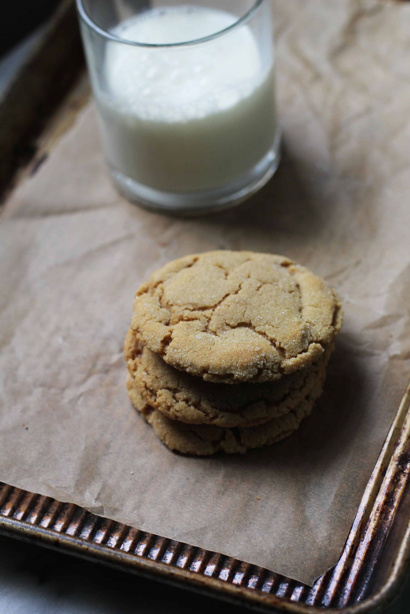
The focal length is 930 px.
### So how far away from us is the top cookie @ (x=236, y=315) in this picture?
Approx. 354 mm

### Estimate the distance between the camera and point (x=153, y=298).
Approx. 364 mm

### At what distance from the camera does point (x=262, y=267) appear?
Approx. 373 mm

### Say the depth of point (x=50, y=449).
Approx. 363 mm

